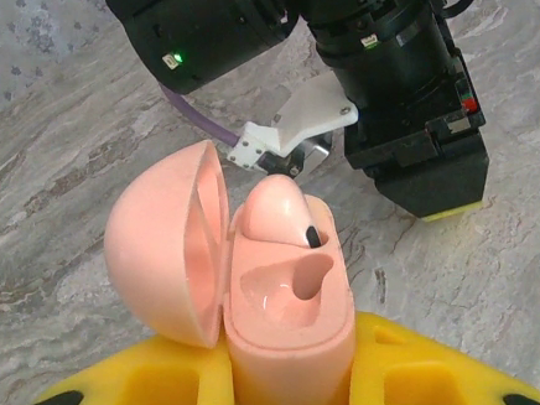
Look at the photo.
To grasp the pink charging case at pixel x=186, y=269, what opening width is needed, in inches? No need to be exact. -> From the image, the width of the pink charging case at pixel x=186, y=269 is estimated at 2 inches.
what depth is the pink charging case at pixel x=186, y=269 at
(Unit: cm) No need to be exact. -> The range from the camera to the pink charging case at pixel x=186, y=269 is 6 centimetres.
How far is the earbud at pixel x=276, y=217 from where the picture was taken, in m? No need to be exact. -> Relative to the camera, the earbud at pixel x=276, y=217 sits at a depth of 0.09 metres.
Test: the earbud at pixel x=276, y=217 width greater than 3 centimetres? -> Nope.
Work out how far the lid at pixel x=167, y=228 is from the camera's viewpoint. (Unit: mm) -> The lid at pixel x=167, y=228 lies at roughly 69 millimetres from the camera.
